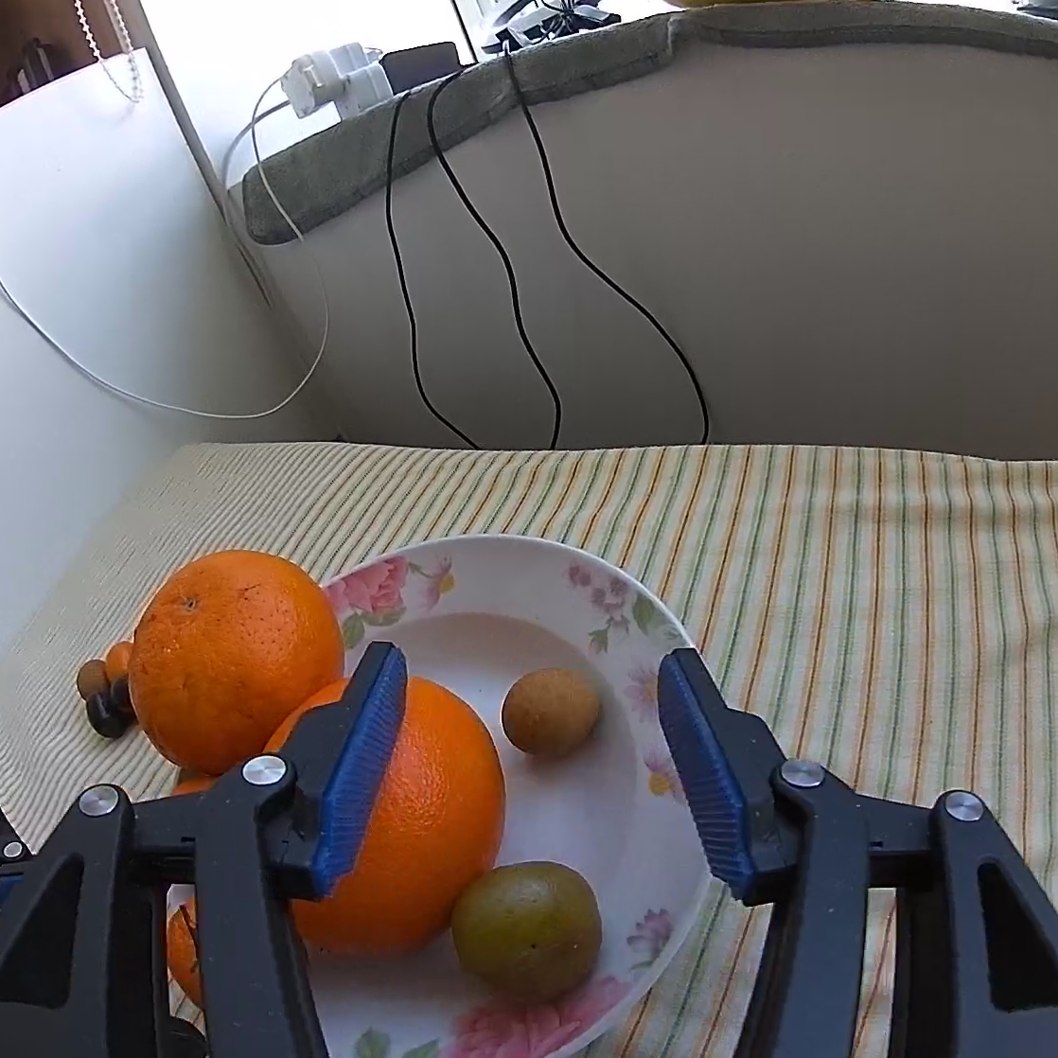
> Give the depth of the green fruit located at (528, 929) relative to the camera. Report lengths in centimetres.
Maybe 9 centimetres.
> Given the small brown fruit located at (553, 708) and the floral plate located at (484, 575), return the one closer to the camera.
The small brown fruit is nearer.
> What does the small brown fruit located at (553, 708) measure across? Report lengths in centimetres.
3 centimetres wide.
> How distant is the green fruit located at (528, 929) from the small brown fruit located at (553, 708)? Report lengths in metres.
About 0.07 metres.
